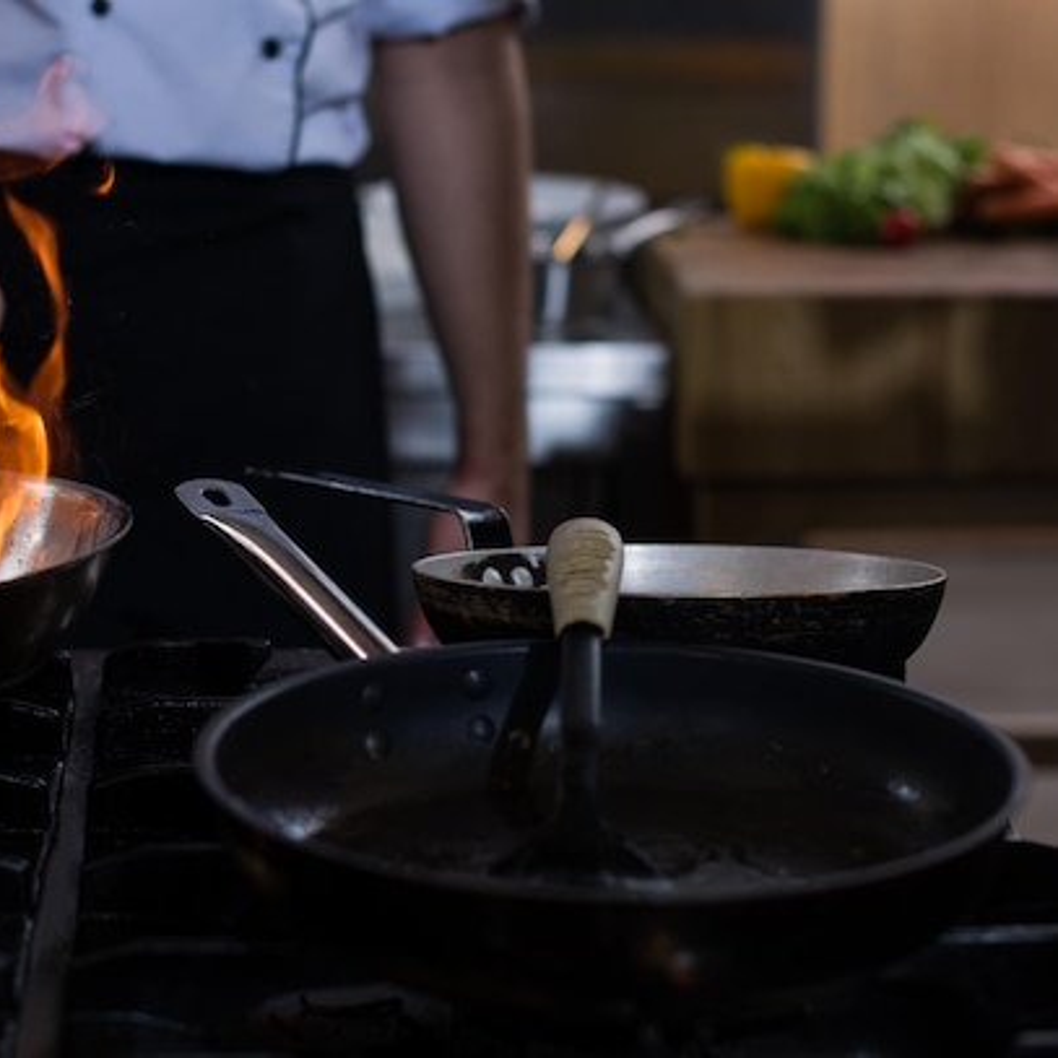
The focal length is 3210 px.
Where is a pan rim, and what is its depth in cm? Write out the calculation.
Pixel: (622, 898)
Opposite edges: (201, 781), (1020, 804)
Size in pixels = sqrt((1020 - 201)^2 + (804 - 781)^2) = 819 px
True size ≈ 28.2 cm
Distance = focal length * true size / size in pixels = 3210 * 28.2 / 819 = 110.5 cm
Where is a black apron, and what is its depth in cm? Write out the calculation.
Pixel: (196, 373)
Opposite edges: (81, 159), (393, 627)
Size in pixels = sqrt((393 - 81)^2 + (627 - 159)^2) = 562 px
True size ≈ 33.9 cm
Distance = focal length * true size / size in pixels = 3210 * 33.9 / 562 = 193.6 cm
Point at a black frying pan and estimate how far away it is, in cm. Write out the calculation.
Pixel: (687, 778)
Opposite edges: (196, 762), (991, 864)
Size in pixels = sqrt((991 - 196)^2 + (864 - 762)^2) = 802 px
True size ≈ 30.3 cm
Distance = focal length * true size / size in pixels = 3210 * 30.3 / 802 = 121.3 cm
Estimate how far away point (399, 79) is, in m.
2.04
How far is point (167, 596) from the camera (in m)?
1.88
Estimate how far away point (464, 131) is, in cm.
203.4
